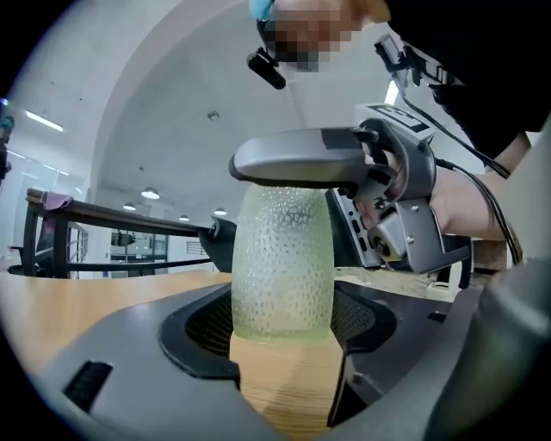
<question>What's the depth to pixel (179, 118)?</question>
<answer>I'd say 1810 millimeters.</answer>
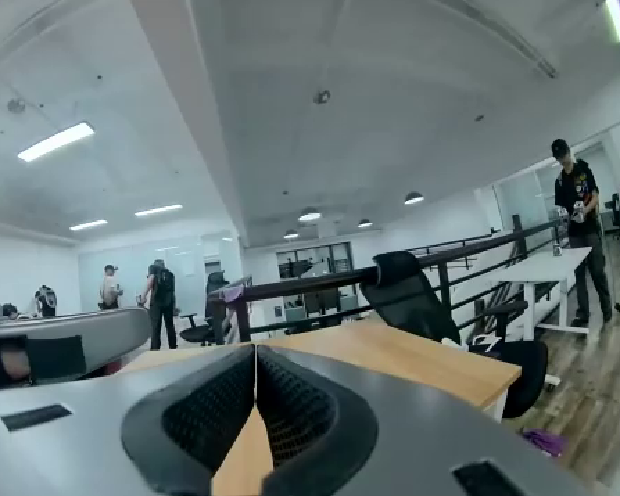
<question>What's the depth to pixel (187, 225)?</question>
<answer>I'd say 4891 millimeters.</answer>
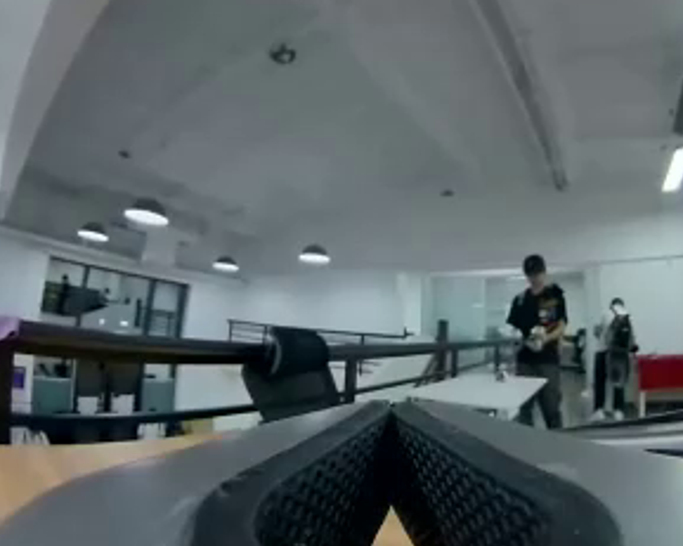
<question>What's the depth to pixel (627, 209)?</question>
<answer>I'd say 4019 millimeters.</answer>
